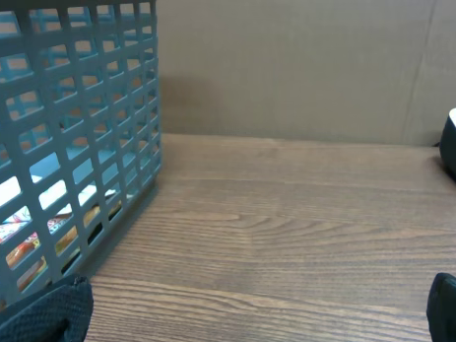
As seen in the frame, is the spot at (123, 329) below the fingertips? Yes.
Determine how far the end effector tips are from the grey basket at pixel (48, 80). ~19.1 cm.
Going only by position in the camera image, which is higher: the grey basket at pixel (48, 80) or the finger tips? The grey basket at pixel (48, 80).
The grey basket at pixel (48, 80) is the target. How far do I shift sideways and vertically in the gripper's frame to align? 12.9 cm to the left, 4.0 cm up.
